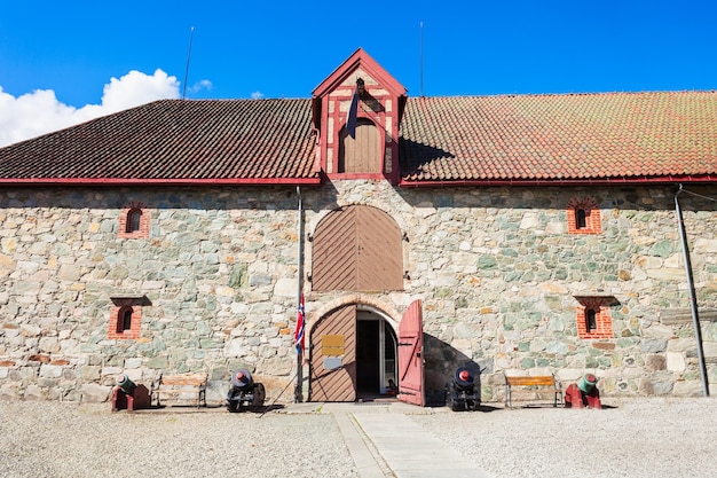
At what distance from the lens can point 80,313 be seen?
434 inches

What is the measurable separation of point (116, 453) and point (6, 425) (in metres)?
3.26

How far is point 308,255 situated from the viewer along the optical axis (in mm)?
11305

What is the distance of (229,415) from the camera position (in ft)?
30.4

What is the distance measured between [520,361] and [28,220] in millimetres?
11551

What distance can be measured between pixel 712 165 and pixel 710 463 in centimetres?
803

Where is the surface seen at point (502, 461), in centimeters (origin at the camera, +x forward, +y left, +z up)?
(562, -161, -250)

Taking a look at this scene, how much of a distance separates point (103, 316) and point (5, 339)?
2.17 m

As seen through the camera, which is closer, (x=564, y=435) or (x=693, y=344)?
(x=564, y=435)

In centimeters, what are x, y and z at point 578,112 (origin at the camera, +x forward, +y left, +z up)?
(1483, -654, 374)

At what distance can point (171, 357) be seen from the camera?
10805mm

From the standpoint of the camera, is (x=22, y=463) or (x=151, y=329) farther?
(x=151, y=329)

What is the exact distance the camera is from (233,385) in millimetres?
9750

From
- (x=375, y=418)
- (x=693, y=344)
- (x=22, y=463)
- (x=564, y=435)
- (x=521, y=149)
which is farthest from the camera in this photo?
(x=521, y=149)

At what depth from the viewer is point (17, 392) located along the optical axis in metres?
10.8

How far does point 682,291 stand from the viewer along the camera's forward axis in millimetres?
10867

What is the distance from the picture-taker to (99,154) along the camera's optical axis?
497 inches

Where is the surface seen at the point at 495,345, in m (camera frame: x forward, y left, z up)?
(10.73, -2.94, -2.29)

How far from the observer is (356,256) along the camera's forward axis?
1125cm

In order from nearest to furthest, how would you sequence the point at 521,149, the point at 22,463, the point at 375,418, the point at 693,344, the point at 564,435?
the point at 22,463 < the point at 564,435 < the point at 375,418 < the point at 693,344 < the point at 521,149

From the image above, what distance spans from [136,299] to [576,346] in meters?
9.62

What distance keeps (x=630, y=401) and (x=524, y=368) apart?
2.09 m

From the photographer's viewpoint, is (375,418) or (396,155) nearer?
(375,418)
